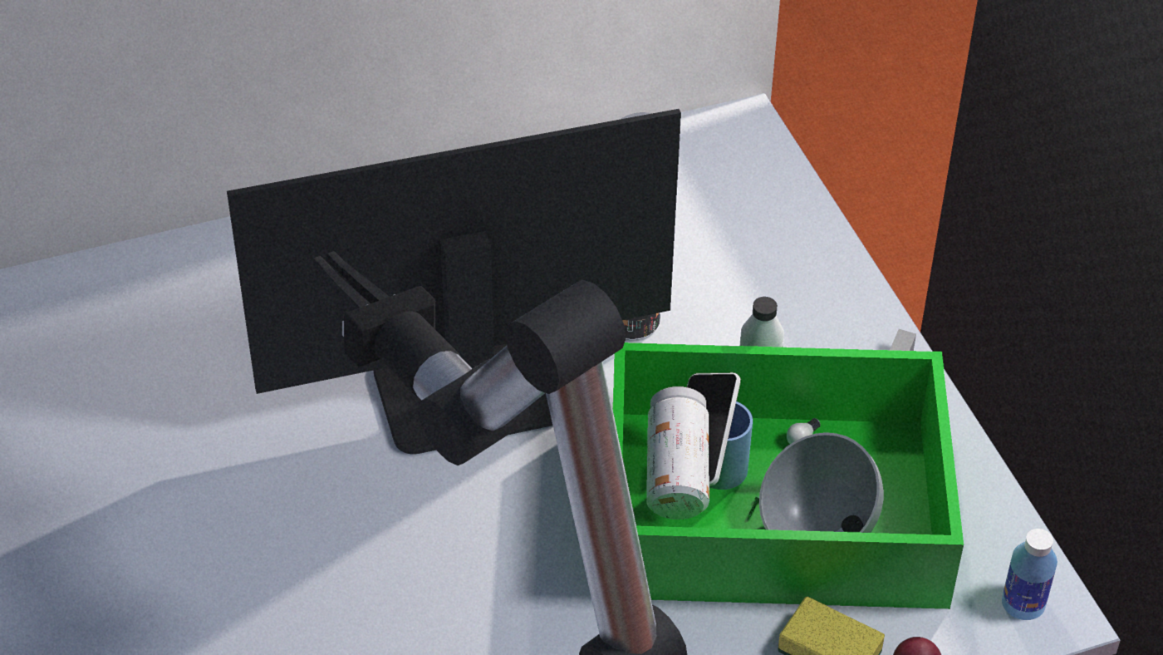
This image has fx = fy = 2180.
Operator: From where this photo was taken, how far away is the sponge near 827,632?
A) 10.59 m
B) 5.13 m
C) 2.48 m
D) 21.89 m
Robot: C) 2.48 m
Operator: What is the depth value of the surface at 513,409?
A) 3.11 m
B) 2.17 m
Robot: B) 2.17 m
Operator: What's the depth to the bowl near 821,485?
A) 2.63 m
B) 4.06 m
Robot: A) 2.63 m
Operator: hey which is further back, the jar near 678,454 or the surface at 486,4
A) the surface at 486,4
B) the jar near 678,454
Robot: A) the surface at 486,4
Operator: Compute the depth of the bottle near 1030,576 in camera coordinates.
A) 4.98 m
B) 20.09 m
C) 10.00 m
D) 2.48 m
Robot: D) 2.48 m
